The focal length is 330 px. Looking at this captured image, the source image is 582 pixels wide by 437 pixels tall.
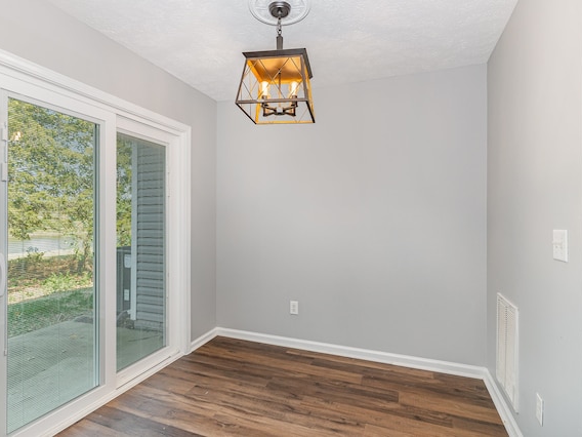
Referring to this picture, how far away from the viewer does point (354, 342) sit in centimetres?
306

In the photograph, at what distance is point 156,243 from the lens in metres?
2.87

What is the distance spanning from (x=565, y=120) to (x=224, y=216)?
286 cm

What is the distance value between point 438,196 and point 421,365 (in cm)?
146

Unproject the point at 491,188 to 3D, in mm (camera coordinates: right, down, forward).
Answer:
(1522, -230, 2530)

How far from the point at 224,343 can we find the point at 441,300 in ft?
6.94

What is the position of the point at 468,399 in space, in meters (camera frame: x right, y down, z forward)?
(1.28, 1.30, 2.39)

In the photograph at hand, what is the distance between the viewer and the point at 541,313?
161 cm

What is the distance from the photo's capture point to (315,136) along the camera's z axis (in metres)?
3.15

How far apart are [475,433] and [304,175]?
2309 millimetres

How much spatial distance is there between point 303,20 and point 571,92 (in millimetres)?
1480

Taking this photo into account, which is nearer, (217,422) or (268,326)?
(217,422)

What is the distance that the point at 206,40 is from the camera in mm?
2333

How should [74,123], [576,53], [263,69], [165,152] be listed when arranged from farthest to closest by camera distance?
1. [165,152]
2. [74,123]
3. [263,69]
4. [576,53]

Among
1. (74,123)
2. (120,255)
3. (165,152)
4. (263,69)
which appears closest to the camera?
(263,69)

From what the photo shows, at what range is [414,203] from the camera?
2843 mm

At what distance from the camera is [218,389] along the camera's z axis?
8.16 feet

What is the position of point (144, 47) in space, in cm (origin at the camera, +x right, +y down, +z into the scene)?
(-109, -127, 241)

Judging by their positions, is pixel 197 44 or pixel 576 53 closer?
pixel 576 53

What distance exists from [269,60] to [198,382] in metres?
2.39

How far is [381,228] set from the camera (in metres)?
2.94

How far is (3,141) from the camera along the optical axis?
1.69 m

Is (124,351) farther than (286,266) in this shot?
No
